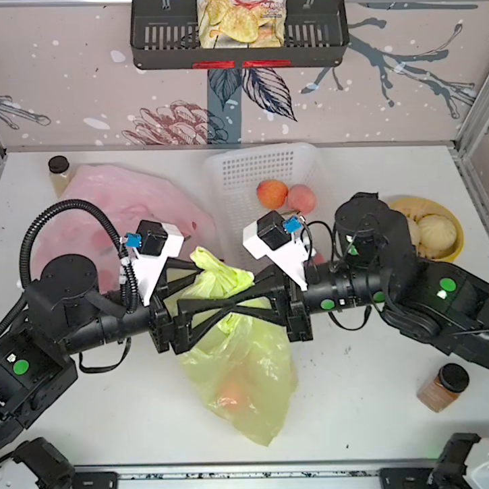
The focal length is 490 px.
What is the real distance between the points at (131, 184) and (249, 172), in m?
0.268
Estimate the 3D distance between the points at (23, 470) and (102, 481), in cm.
16.9
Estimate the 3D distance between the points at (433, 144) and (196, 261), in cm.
96.6
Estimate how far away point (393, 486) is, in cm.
74.9
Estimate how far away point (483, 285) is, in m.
0.502
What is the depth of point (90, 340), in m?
0.550
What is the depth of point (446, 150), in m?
1.228
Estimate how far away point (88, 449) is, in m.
0.814
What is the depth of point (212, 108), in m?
1.208
